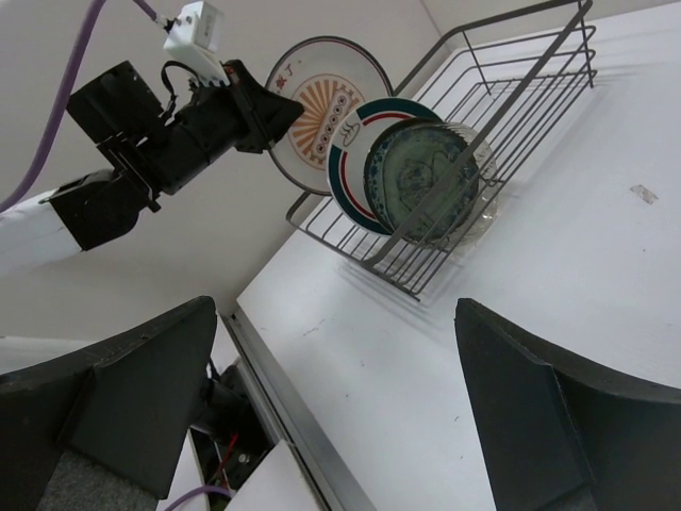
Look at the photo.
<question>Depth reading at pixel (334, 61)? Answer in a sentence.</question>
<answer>It's roughly 51.4cm from the lens.</answer>
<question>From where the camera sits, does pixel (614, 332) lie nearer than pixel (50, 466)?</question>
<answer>No</answer>
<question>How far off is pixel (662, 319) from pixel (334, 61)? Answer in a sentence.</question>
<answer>They're about 43.4cm apart.</answer>
